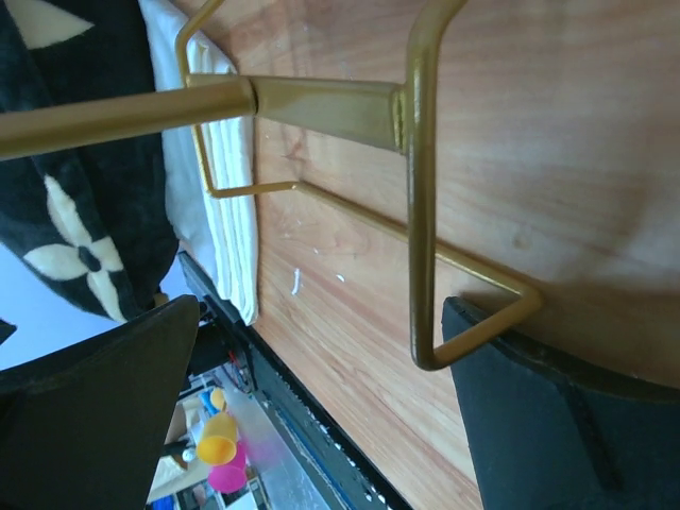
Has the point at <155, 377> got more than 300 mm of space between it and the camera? No
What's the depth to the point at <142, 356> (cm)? About 10.7 cm
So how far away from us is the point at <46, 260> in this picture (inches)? About 16.6 in
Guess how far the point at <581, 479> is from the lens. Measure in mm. About 68 mm
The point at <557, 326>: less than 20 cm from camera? Yes
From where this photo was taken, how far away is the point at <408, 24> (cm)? About 12.5 cm
